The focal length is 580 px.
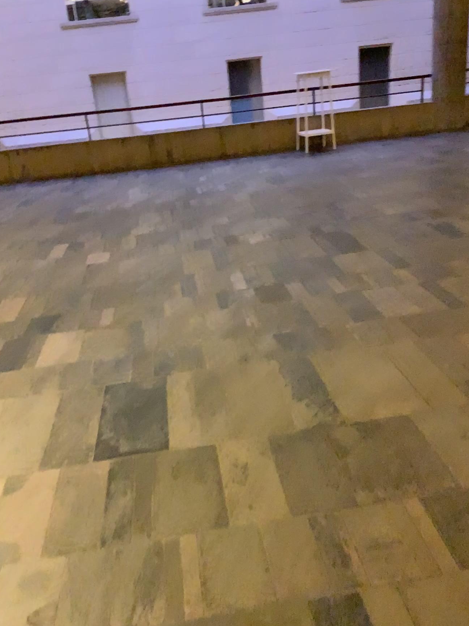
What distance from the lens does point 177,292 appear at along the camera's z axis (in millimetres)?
3932

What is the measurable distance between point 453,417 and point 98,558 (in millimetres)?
1414

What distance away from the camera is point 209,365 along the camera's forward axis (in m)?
2.88

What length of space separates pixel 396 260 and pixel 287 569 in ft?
9.16

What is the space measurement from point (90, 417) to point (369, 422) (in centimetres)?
119

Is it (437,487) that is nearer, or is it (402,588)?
(402,588)

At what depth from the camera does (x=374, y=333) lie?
303 centimetres

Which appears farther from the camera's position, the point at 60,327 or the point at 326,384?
the point at 60,327

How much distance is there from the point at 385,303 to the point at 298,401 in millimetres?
1131

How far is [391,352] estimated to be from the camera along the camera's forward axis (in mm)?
2830

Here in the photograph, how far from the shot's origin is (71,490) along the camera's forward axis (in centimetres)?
209

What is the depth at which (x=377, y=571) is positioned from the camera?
5.46ft

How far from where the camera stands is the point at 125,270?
14.7 feet

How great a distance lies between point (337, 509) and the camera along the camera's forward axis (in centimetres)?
190

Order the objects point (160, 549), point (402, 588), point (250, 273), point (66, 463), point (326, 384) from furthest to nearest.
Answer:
point (250, 273), point (326, 384), point (66, 463), point (160, 549), point (402, 588)

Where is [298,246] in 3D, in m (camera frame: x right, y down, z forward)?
(0.52, -0.54, 4.63)

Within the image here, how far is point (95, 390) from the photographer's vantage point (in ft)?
9.11

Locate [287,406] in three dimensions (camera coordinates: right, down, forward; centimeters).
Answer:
(23, 40, 249)

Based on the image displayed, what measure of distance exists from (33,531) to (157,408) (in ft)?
2.56

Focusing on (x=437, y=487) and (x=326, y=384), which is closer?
(x=437, y=487)

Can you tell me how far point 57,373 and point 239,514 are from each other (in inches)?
57.4

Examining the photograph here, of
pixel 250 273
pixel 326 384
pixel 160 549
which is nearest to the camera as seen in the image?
pixel 160 549

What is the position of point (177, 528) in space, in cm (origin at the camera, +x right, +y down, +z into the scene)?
(-19, 69, 187)
